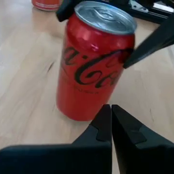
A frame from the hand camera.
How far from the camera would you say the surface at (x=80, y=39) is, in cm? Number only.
11.8
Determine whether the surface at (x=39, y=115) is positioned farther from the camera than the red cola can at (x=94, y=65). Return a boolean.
true
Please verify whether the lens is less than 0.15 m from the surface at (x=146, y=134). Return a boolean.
true
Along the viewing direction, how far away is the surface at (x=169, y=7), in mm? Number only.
519
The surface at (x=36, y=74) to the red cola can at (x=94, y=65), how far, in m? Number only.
0.138
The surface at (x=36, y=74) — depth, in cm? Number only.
23.7
